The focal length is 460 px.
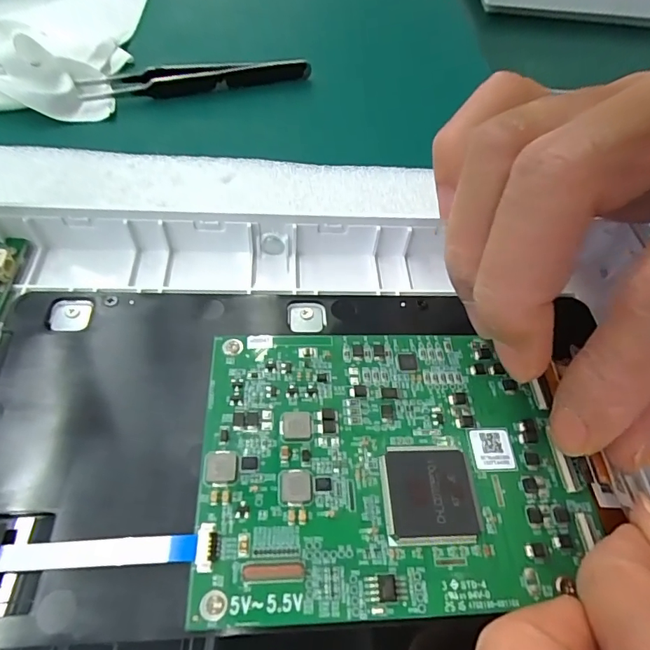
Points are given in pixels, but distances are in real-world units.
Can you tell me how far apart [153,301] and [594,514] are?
132 mm

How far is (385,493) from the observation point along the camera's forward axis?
110mm

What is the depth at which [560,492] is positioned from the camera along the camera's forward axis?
0.113 meters

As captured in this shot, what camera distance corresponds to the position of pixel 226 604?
95 mm

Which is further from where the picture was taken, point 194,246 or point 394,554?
point 194,246

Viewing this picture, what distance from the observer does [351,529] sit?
0.105 m

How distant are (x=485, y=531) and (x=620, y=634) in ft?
0.116

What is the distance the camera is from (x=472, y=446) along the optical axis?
0.118 meters

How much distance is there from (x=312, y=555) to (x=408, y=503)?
0.081 ft

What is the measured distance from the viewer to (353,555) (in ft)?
0.335

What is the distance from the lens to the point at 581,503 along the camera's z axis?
11.2cm

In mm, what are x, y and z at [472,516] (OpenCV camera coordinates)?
(34, 44, 107)

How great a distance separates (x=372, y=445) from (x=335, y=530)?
22 millimetres

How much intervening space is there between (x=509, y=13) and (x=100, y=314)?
1.494 ft

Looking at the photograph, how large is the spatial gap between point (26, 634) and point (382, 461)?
0.269ft

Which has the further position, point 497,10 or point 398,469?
point 497,10

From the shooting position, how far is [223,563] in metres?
0.099

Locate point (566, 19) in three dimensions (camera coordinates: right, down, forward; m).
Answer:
(0.215, -0.271, 0.410)

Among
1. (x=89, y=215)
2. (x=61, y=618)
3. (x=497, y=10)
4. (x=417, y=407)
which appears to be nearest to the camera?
(x=61, y=618)

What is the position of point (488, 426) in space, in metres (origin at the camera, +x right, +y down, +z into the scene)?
(0.043, 0.027, 0.122)

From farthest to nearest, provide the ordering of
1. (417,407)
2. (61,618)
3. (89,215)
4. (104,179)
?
(104,179)
(89,215)
(417,407)
(61,618)

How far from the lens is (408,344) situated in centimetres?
13.4

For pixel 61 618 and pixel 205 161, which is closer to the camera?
pixel 61 618
